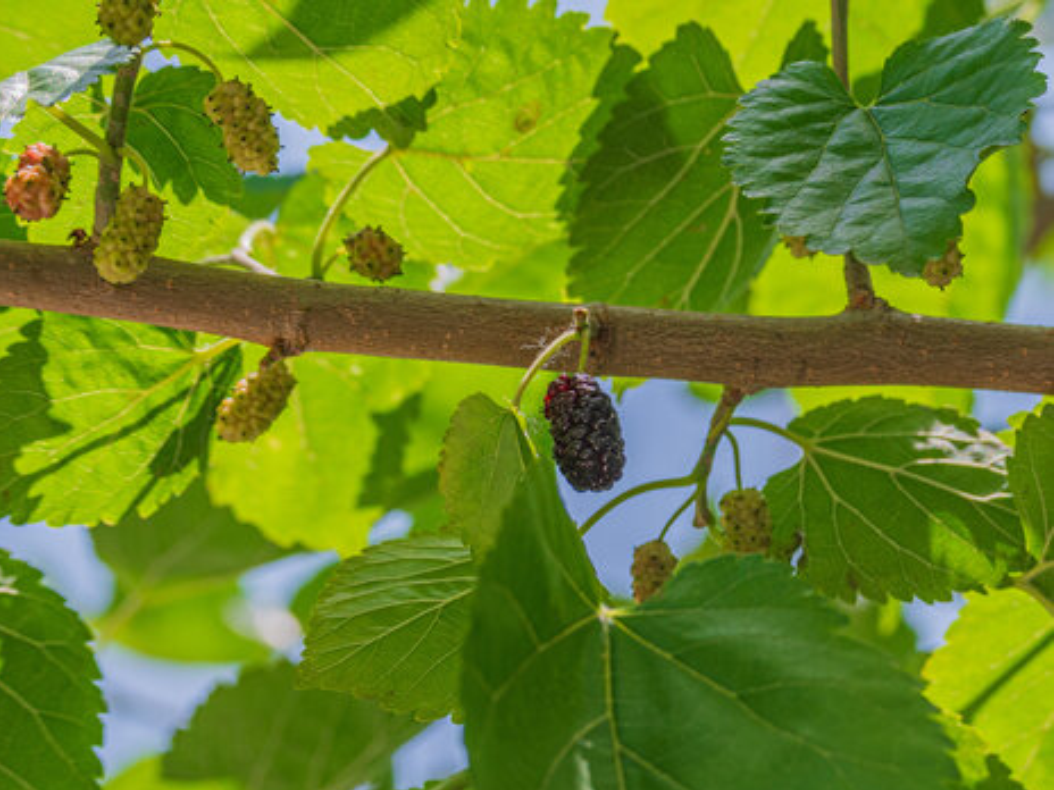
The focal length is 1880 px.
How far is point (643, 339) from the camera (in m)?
0.335
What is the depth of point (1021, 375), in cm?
33.9
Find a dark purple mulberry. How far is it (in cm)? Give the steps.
Pixel: (584, 432)
Opposite edges: (566, 375), (603, 489)
Apparent span = √((603 − 566)² + (489 − 375)²) = 120 px
Real span ≈ 2.2 cm
Distance = focal length × real span ÷ apparent span = 1880 × 2.2 ÷ 120 = 34.5 cm
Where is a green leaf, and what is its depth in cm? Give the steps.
Pixel: (884, 144)
Opposite edges: (750, 196), (1041, 76)
Apparent span = √((1041 − 750)² + (196 − 76)²) = 315 px
Real span ≈ 5.5 cm
Distance = focal length × real span ÷ apparent span = 1880 × 5.5 ÷ 315 = 32.8 cm
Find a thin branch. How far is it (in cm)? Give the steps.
Pixel: (114, 144)
Opposite edges: (98, 234), (137, 55)
Apparent span = √((137 − 98)² + (234 − 55)²) = 183 px
Real span ≈ 3.3 cm
Distance = focal length × real span ÷ apparent span = 1880 × 3.3 ÷ 183 = 33.9 cm
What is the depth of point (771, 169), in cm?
32.7
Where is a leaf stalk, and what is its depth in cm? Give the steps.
Pixel: (339, 207)
Opposite edges: (314, 278), (387, 146)
Apparent span = √((387 − 314)² + (278 − 146)²) = 151 px
Real span ≈ 2.9 cm
Distance = focal length × real span ÷ apparent span = 1880 × 2.9 ÷ 151 = 36.1 cm
